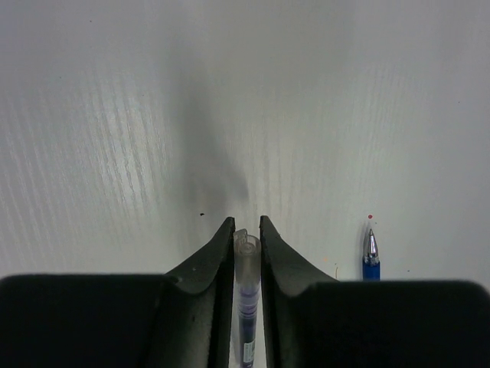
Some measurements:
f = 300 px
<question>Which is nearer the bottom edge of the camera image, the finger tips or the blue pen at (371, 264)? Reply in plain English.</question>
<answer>The blue pen at (371, 264) is nearer the bottom of the camera image than the finger tips.</answer>
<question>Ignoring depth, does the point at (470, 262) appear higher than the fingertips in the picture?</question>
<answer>No.</answer>
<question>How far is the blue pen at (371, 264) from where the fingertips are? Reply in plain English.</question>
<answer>Distance from the claw tips to the blue pen at (371, 264) is estimated at 0.097 m.</answer>
